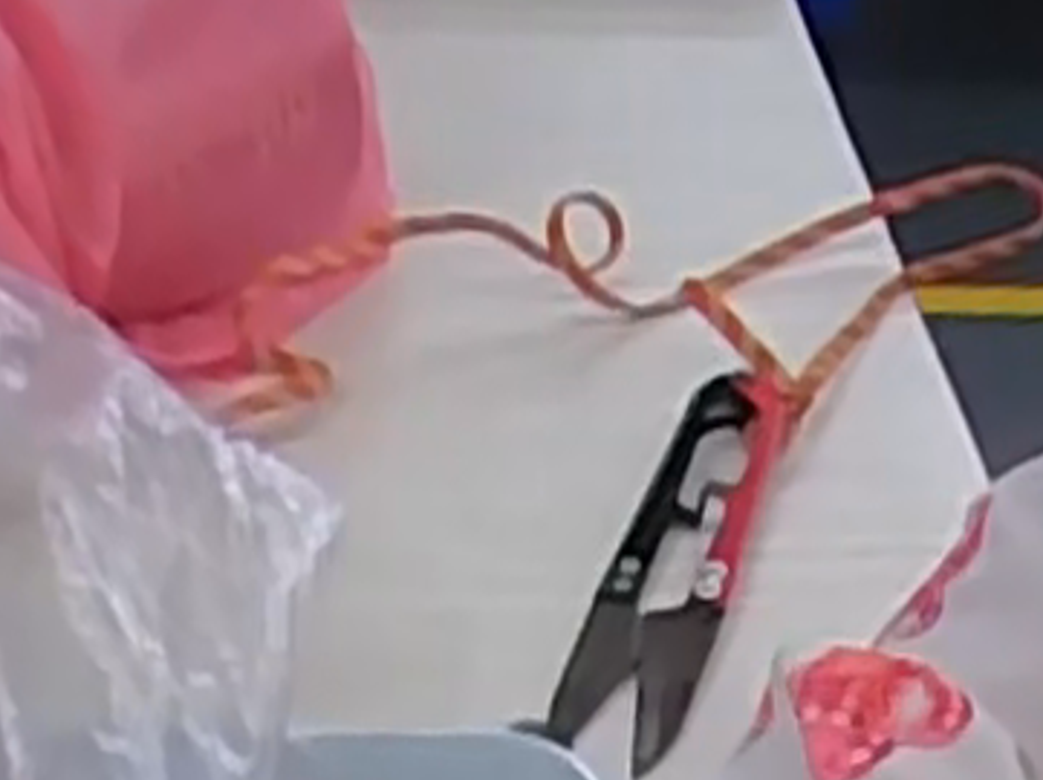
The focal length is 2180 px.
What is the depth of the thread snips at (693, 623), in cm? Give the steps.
Endpoints: (721, 373), (572, 744)
True size ≈ 7.0 cm
Size in pixels = √((721 − 572)² + (744 − 373)²) = 400 px
Distance from the camera = focal length × true size / size in pixels = 2180 × 7.0 / 400 = 38.1 cm
